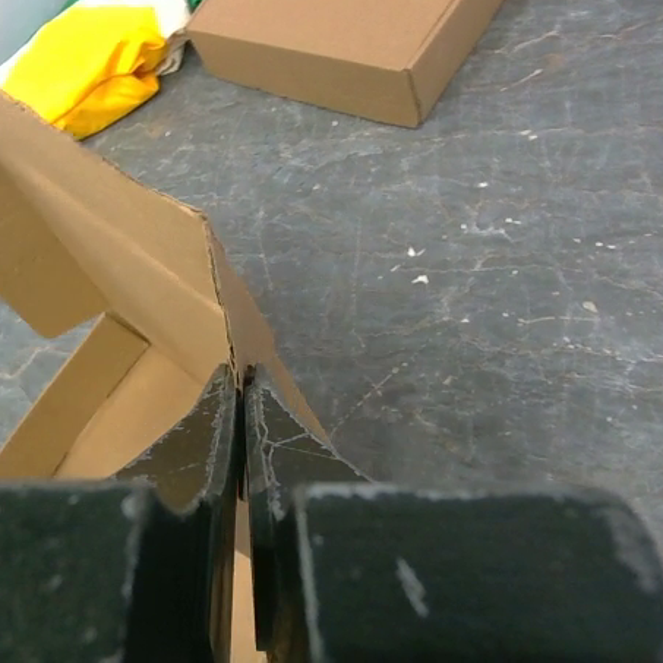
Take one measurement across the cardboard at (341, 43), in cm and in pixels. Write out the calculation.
Physical size: about 27.0 cm
Edges: (193, 43), (474, 43)
Apparent size = 474 - 193 = 281 px
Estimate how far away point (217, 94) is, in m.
0.605
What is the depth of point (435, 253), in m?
0.430
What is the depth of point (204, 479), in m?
0.077
